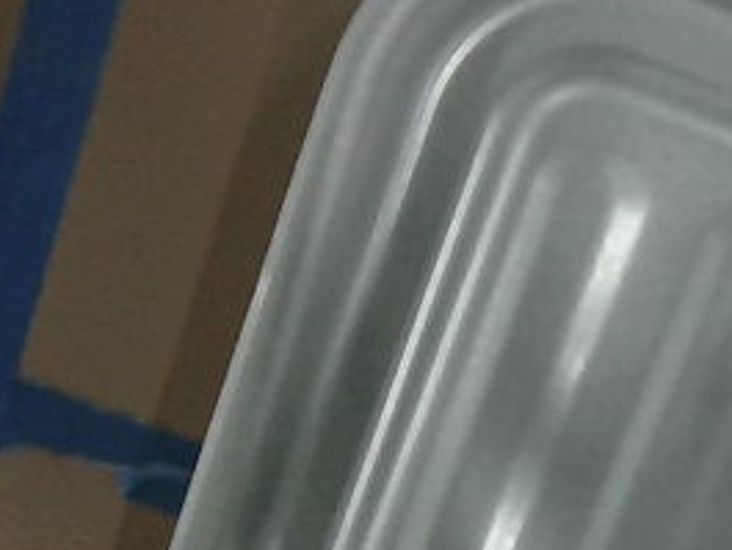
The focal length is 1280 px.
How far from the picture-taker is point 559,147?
139 mm

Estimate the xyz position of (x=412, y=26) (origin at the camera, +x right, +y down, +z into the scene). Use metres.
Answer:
(0.005, -0.025, 0.131)

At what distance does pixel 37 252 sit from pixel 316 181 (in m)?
0.038

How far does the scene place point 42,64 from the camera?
14.9 cm

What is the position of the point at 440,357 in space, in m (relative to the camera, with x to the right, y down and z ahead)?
(0.008, 0.009, 0.146)

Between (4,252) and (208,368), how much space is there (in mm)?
26

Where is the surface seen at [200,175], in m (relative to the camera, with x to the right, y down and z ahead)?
(-0.018, -0.011, 0.149)

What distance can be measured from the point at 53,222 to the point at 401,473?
0.048 m

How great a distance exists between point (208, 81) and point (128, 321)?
29 millimetres

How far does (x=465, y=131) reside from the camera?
140 millimetres

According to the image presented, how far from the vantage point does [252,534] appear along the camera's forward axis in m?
0.151

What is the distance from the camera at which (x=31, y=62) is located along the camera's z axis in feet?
0.491

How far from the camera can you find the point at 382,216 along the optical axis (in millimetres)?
141

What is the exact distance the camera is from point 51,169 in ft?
0.496

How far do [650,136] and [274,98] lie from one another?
0.136 ft

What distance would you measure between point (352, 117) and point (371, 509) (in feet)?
0.154

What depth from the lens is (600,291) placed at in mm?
141

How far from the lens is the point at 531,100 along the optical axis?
0.139m
